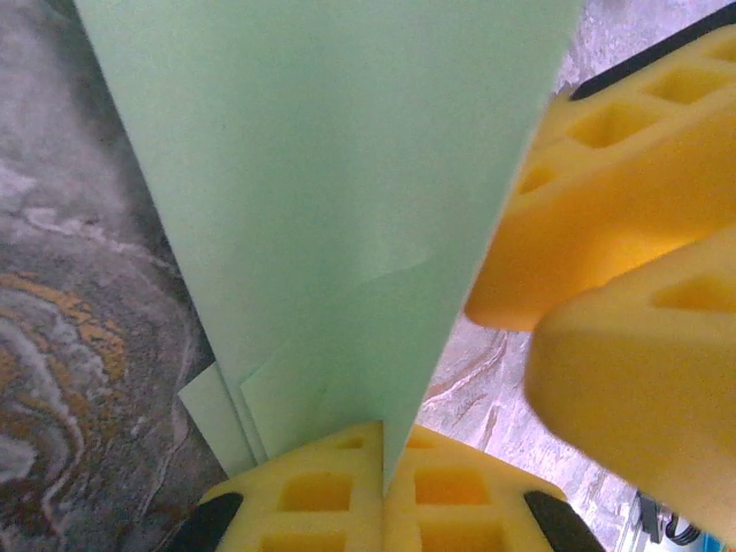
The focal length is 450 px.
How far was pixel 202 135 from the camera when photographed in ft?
0.198

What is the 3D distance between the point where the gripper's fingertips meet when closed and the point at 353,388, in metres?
0.021

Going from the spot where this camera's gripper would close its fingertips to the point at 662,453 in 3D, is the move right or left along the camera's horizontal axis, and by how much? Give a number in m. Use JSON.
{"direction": "right", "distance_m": 0.026}

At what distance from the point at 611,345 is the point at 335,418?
0.176ft

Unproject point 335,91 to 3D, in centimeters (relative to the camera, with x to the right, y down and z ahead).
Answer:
(-0.6, -2.7, 6.6)

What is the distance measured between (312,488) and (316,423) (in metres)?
0.013

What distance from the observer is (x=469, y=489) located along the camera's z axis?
0.070 m

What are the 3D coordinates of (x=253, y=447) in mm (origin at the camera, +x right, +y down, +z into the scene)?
(-20, 29, 75)

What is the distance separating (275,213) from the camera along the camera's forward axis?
0.068m

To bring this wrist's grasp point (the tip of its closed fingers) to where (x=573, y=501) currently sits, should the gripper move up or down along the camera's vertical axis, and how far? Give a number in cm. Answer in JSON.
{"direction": "down", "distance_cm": 6.8}

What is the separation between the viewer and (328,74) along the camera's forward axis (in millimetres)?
65

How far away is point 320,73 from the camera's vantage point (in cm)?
6.5

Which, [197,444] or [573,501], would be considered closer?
[197,444]

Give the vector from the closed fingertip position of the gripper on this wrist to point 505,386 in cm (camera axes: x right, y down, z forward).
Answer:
(4.1, 0.0, 5.0)

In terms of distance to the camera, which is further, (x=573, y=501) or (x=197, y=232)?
(x=573, y=501)

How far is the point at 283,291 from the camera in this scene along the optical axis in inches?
2.84

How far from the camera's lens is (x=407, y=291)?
7.2 centimetres

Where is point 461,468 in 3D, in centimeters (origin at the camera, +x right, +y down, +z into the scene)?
(1.4, 3.0, 7.0)

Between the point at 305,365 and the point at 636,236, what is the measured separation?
0.178 feet

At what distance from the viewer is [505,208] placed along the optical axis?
0.198ft

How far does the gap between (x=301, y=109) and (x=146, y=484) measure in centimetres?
5.8

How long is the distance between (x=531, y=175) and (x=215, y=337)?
0.172 ft

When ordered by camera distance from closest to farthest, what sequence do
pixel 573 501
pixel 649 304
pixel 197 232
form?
pixel 649 304
pixel 197 232
pixel 573 501

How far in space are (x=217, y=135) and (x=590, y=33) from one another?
16.7 cm

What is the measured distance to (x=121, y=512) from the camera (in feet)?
0.202

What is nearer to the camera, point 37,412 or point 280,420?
point 37,412

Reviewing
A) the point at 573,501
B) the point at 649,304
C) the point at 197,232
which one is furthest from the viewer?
the point at 573,501
